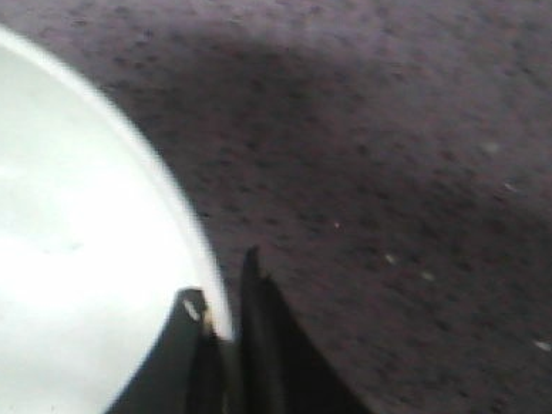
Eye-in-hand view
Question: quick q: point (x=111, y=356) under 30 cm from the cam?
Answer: Yes

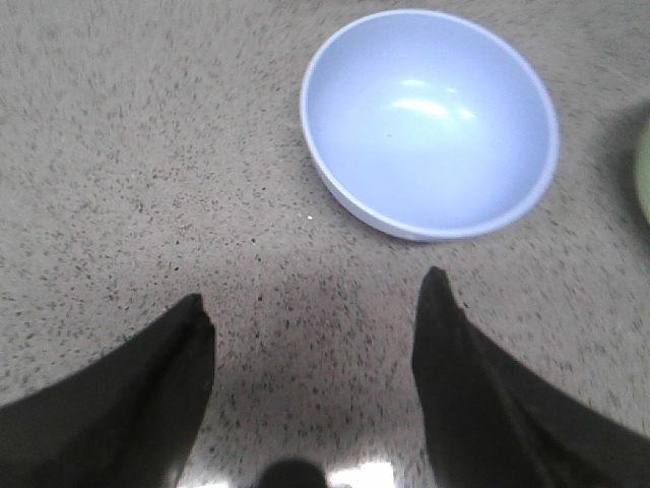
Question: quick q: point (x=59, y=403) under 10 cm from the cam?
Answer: Yes

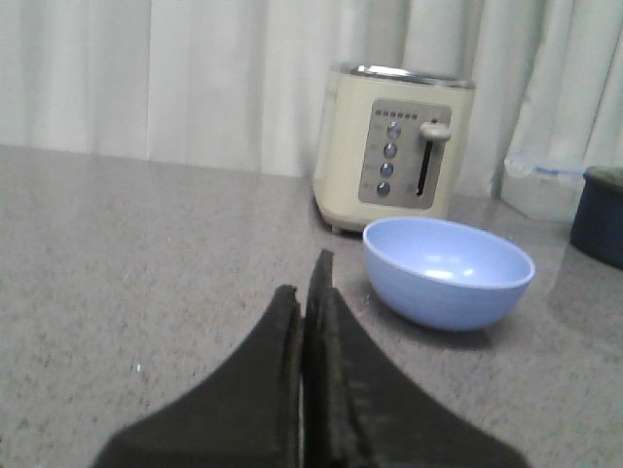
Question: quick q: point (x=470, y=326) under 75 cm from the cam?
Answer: Yes

